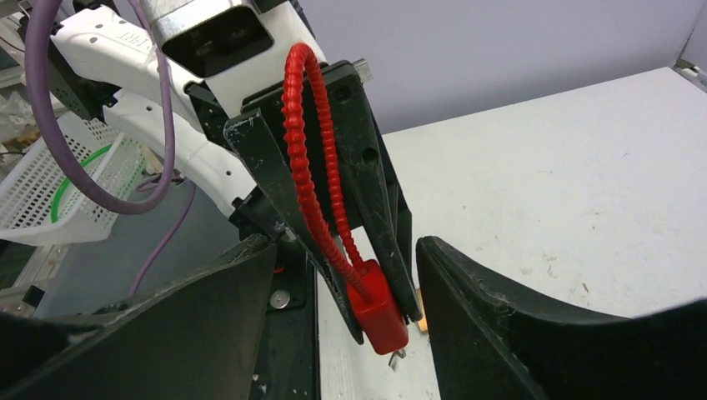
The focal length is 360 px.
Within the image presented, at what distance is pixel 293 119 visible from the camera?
114 millimetres

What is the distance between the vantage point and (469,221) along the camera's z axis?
552mm

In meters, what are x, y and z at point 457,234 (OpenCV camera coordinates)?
(0.159, 0.053, 0.542)

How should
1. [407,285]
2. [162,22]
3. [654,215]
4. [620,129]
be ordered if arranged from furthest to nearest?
1. [620,129]
2. [654,215]
3. [407,285]
4. [162,22]

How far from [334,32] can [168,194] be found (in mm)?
479

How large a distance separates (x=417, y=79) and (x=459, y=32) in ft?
0.365

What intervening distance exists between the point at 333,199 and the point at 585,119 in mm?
649

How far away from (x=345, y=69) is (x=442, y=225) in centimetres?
42.9

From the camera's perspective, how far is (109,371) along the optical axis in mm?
46

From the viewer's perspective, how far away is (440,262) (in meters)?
0.111

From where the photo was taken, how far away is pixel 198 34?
14.6cm

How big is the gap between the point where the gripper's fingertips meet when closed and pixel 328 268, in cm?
3.0

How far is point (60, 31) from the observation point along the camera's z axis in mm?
345

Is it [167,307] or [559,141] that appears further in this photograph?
[559,141]

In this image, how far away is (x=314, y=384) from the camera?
44.4cm

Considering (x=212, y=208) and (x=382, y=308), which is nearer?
(x=382, y=308)

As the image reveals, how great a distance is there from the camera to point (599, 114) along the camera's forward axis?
640 mm

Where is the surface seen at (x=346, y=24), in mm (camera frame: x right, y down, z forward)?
(-8, -301, 621)

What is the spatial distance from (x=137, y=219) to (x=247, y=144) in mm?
694

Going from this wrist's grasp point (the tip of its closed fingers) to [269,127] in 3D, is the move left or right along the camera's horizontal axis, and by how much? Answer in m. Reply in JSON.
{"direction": "left", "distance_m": 0.037}

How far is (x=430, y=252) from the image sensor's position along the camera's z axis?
122 millimetres

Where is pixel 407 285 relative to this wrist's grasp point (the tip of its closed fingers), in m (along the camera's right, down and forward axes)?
(0.029, 0.022, 0.020)

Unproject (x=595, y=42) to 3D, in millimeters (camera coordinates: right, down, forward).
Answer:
(461, -295, 674)

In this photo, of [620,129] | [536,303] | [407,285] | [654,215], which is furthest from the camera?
[620,129]

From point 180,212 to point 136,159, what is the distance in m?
0.169

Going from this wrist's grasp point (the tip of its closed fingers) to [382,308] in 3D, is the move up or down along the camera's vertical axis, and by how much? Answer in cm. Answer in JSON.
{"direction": "down", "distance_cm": 3.0}

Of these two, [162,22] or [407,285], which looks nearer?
[162,22]
